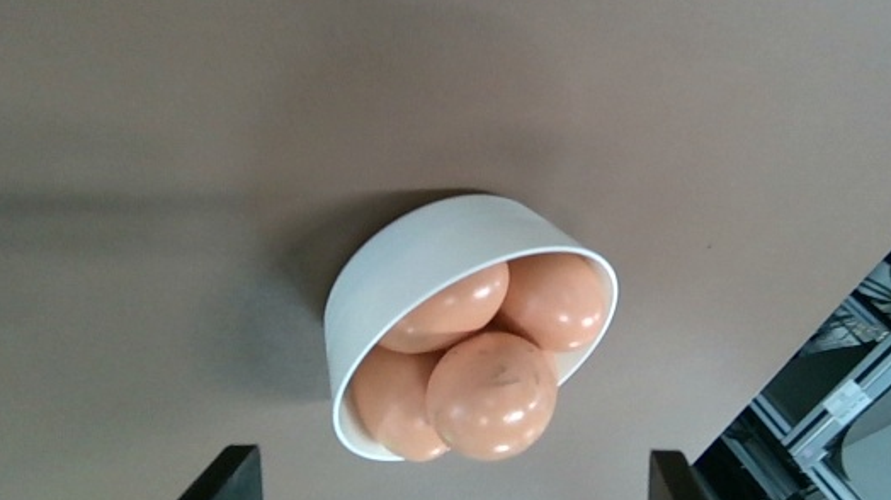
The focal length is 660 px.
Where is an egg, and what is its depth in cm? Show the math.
Pixel: (490, 400)
Edge pixels: (459, 453), (524, 339)
Size in pixels = √((524 − 459)² + (453 − 339)²) = 131 px
Physical size ≈ 4.5 cm
Depth = focal length × physical size / size in pixels = 660 × 4.5 / 131 = 22.7 cm
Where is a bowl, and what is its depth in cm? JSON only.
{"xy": [449, 238], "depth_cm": 22.1}
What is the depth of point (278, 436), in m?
0.297
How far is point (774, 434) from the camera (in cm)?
128.2
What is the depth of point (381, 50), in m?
0.192
